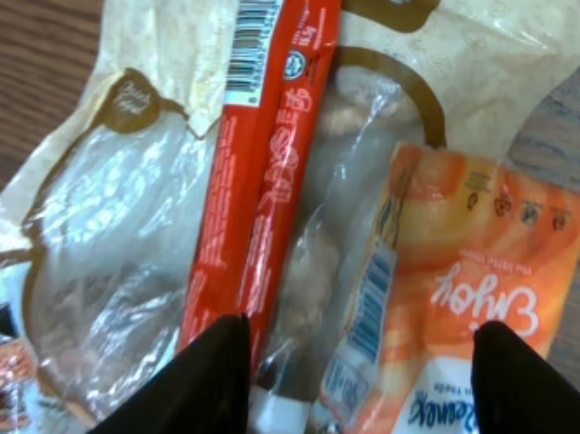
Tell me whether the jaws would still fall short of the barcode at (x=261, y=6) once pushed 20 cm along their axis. No.
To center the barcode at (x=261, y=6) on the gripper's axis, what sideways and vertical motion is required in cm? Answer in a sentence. Slide 2.9 cm left and 4.1 cm up.
